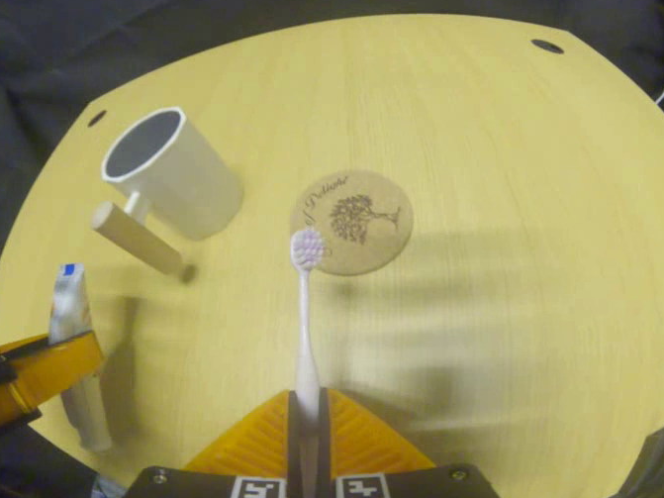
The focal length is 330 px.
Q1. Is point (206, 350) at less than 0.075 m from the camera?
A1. no

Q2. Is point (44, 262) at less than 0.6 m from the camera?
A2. yes

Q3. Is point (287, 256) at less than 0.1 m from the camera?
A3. no

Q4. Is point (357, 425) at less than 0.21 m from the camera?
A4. yes

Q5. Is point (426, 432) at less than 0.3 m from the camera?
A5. yes

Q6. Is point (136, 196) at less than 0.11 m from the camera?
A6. no

